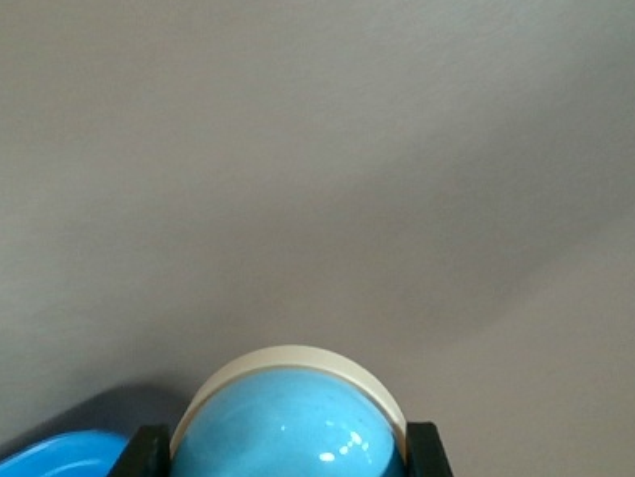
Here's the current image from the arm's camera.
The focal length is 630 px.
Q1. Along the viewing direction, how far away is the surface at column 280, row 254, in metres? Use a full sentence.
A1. The range from the camera to the surface at column 280, row 254 is 0.268 m.

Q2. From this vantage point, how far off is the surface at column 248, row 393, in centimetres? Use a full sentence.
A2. The surface at column 248, row 393 lies at roughly 14.1 cm from the camera.

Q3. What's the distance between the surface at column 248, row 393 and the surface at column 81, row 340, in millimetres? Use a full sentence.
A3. The surface at column 248, row 393 and the surface at column 81, row 340 are 158 mm apart.

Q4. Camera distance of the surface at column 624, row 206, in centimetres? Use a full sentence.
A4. The depth of the surface at column 624, row 206 is 26.6 cm.

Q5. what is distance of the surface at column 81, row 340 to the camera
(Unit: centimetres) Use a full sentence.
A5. The surface at column 81, row 340 has a depth from the camera of 27.2 cm.

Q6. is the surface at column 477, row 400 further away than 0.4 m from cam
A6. No

